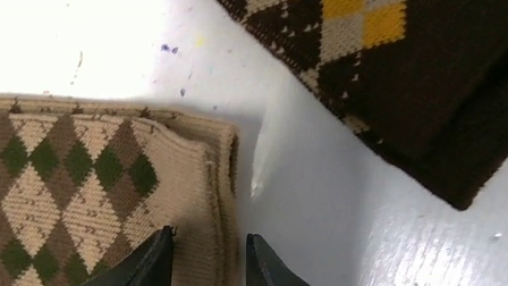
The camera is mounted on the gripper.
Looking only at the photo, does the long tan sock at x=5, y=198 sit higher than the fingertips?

yes

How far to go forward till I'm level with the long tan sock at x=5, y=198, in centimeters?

2.5

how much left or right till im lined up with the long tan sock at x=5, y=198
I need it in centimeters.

left: 8.1

